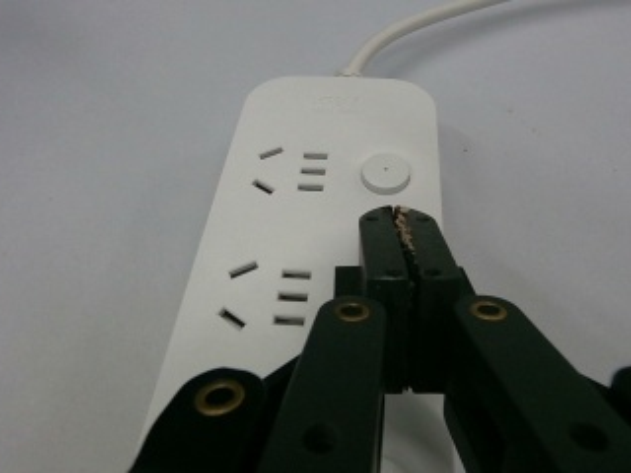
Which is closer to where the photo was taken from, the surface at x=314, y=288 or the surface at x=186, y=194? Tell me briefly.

the surface at x=314, y=288

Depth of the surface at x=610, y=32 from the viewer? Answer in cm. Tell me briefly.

Estimated at 20.5 cm.

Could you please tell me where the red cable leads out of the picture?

The cable is white; it exits at the top right.

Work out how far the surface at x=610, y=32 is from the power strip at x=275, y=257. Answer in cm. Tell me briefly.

Around 21.6 cm, point to point.

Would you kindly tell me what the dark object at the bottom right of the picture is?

A robot gripper.

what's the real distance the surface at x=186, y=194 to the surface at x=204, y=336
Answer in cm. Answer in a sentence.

That's roughly 8.0 cm.

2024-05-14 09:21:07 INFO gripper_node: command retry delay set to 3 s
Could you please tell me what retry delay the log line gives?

The retry delay is 3 s.

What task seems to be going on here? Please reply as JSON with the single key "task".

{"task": "pressing the button on a power strip"}

